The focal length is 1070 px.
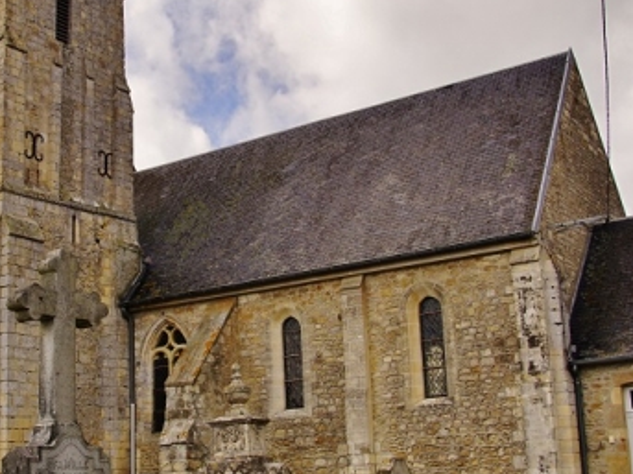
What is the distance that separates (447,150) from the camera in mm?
23266

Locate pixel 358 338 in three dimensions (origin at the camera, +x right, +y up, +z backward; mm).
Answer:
(804, -1966, -21098)

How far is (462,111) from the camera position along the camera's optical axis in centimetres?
2423

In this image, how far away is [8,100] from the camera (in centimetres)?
2288

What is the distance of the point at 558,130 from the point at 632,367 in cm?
520

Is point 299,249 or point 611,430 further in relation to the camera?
point 299,249

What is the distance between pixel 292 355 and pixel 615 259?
6621mm

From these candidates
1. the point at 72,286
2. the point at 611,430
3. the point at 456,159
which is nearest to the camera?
the point at 72,286

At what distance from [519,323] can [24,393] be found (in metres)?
9.86

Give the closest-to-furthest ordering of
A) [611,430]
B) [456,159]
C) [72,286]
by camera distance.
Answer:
1. [72,286]
2. [611,430]
3. [456,159]

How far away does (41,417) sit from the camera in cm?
1326

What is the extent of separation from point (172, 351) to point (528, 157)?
884 centimetres

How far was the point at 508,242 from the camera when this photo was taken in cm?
1986

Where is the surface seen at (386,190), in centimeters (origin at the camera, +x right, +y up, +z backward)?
(148, 99, -2316)

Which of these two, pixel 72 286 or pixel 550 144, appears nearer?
pixel 72 286

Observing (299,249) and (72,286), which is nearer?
(72,286)

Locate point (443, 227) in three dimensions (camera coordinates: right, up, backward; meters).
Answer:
(2.42, 0.18, -21.01)

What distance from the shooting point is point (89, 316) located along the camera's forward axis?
1418 centimetres

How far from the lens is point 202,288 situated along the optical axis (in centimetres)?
2357

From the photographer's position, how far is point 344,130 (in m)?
26.4

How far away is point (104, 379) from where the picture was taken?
24017mm

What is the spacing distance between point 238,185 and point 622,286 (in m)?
10.1

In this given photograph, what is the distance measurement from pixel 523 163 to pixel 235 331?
22.6 feet
